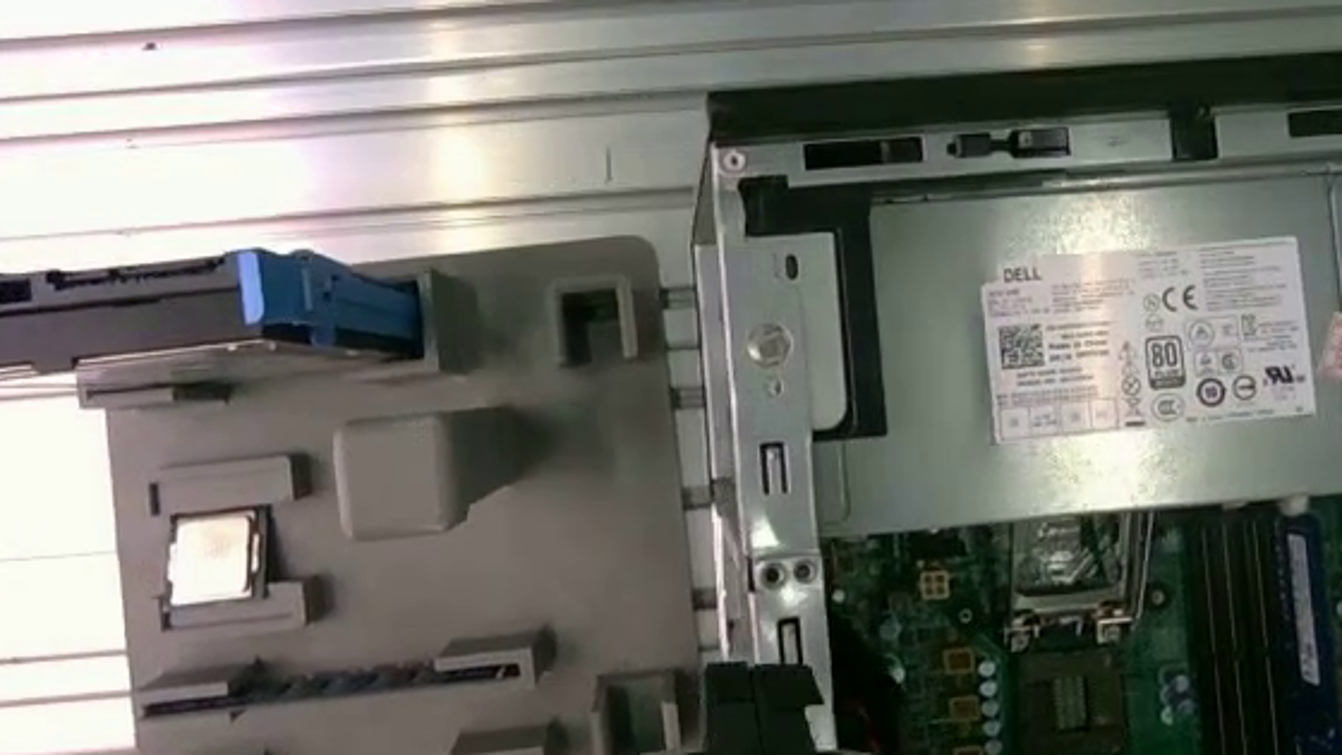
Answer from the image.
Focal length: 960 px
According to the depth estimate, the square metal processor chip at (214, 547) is 356 millimeters from the camera.
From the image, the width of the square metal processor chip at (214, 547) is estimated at 35 millimeters.
